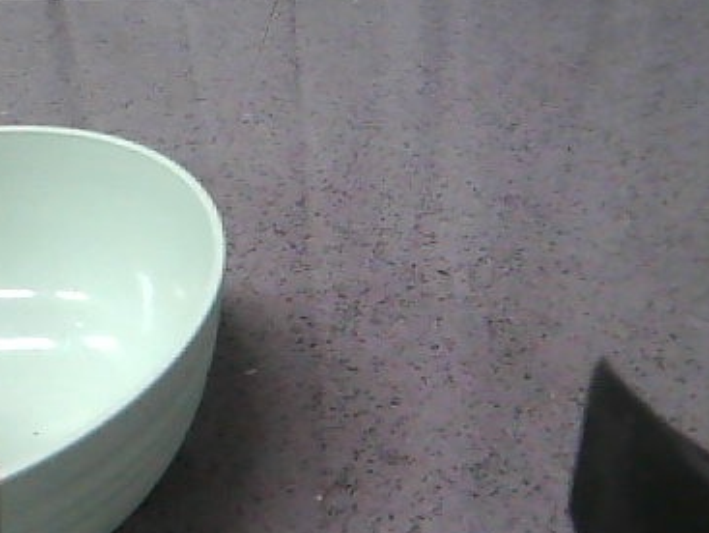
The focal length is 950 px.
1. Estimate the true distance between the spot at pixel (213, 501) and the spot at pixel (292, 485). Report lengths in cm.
The actual distance between the spot at pixel (213, 501) and the spot at pixel (292, 485) is close to 3 centimetres.
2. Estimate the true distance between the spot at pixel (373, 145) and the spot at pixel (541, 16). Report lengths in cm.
The actual distance between the spot at pixel (373, 145) and the spot at pixel (541, 16) is close to 22 centimetres.
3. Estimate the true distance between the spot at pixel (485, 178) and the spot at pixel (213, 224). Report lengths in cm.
The actual distance between the spot at pixel (485, 178) and the spot at pixel (213, 224) is close to 24 centimetres.
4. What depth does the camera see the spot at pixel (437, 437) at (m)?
The spot at pixel (437, 437) appears at a camera distance of 0.37 metres.
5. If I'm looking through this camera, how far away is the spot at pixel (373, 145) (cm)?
From where the picture was taken, the spot at pixel (373, 145) is about 56 centimetres away.
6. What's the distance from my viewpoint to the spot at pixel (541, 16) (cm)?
The z-distance from the camera to the spot at pixel (541, 16) is 70 centimetres.
